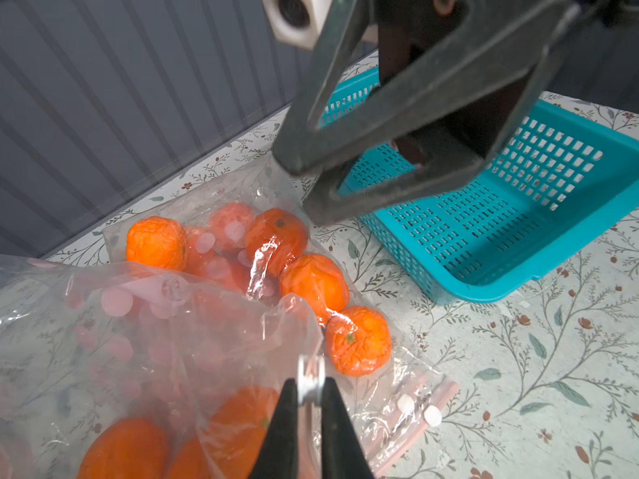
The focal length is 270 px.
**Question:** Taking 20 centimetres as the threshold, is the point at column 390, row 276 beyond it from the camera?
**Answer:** yes

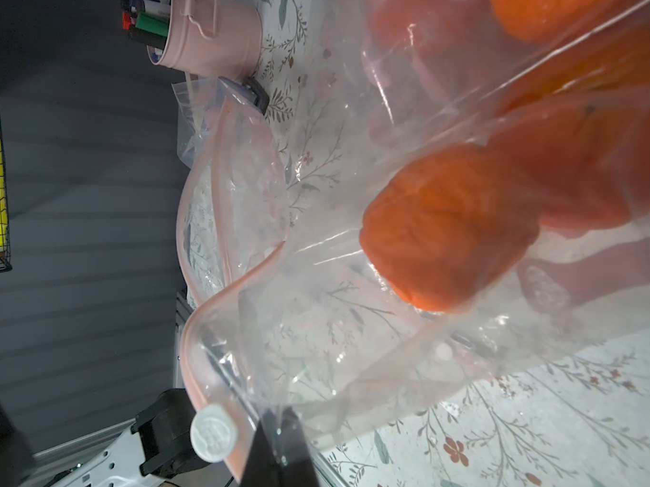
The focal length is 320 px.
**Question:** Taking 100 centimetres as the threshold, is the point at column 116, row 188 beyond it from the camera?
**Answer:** no

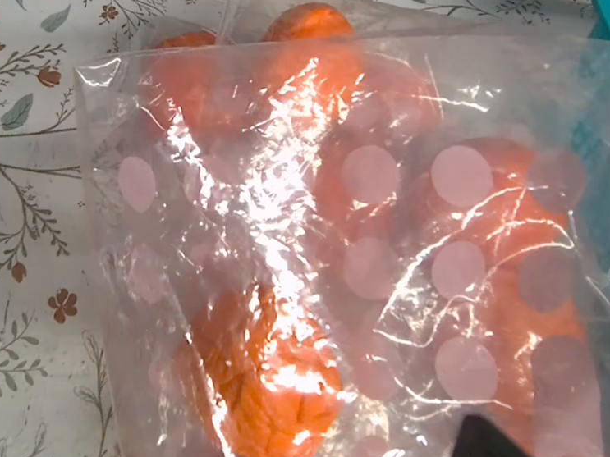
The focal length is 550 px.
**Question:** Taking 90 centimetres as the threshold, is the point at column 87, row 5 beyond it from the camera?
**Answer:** no

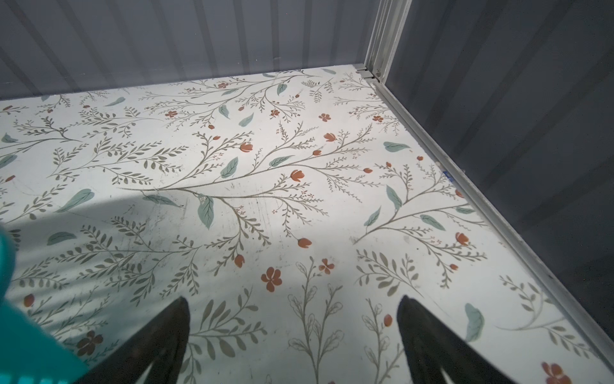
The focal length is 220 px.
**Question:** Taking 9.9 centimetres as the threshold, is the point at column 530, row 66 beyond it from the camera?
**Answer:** yes

